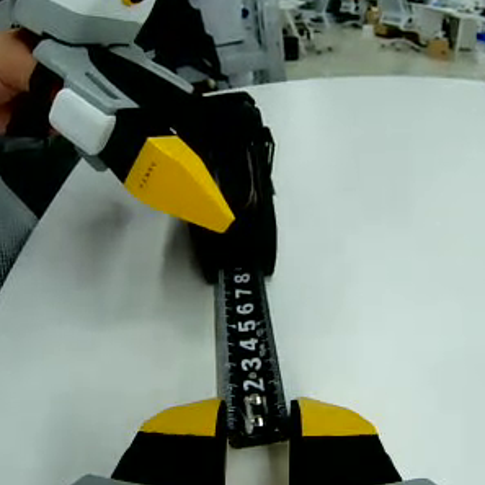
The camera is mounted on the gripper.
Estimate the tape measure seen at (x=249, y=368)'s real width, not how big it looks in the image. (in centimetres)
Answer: Somewhere near 2.3 centimetres.
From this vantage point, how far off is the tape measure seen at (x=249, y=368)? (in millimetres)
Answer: Approximately 122 millimetres.
